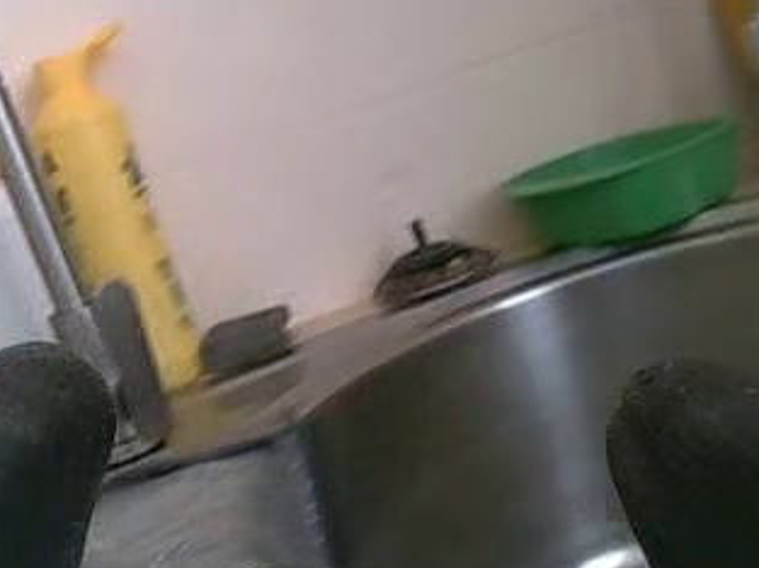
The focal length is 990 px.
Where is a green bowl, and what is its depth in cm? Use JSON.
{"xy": [631, 185], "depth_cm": 52.7}
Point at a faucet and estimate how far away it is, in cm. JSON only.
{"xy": [98, 326], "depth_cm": 43.0}
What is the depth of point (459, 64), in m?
0.632
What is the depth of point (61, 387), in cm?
9.1
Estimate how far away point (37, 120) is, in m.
0.525
